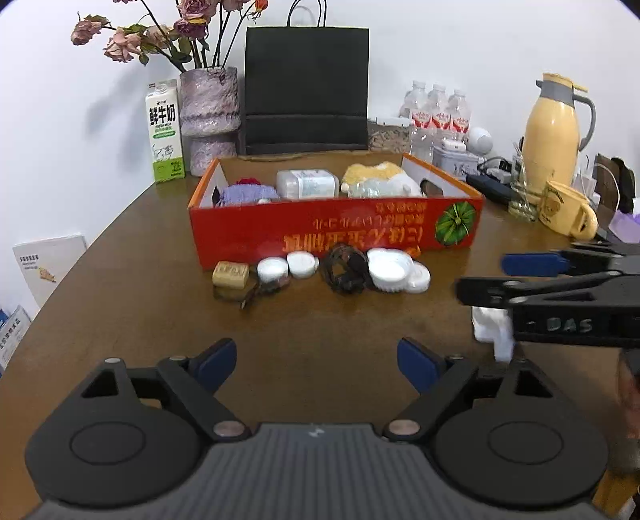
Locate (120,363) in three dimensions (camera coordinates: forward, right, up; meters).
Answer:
(0.081, -0.067, -0.032)

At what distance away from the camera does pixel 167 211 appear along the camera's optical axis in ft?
1.449

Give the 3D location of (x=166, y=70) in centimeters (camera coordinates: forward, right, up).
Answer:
(53.8, -37.0, 48.0)

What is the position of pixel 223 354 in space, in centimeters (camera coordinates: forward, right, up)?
(12.3, -4.2, -3.8)

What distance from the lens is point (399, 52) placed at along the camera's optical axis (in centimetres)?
57.4

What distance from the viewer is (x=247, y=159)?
45.1 cm

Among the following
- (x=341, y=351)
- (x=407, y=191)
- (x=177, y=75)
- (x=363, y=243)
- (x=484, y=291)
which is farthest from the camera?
(x=177, y=75)

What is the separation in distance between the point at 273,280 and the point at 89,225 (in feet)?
2.666

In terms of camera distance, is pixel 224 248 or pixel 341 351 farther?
pixel 224 248

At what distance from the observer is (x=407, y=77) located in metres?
0.612

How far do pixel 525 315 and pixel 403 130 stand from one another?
585mm

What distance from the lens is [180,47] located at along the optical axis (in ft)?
1.388

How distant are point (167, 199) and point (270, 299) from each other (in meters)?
0.356

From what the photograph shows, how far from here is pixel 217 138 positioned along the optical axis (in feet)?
1.838

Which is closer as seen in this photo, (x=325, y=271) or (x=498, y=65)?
(x=325, y=271)

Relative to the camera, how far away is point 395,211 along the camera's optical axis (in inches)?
11.63

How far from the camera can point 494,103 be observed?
652mm

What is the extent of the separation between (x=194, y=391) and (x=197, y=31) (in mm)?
571

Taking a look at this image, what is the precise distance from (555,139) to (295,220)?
0.575 meters

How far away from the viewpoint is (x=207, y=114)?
0.514 metres

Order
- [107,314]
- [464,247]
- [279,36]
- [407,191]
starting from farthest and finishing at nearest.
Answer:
[279,36] > [407,191] > [464,247] > [107,314]

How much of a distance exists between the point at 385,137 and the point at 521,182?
30.8cm

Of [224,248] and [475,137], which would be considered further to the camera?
[475,137]
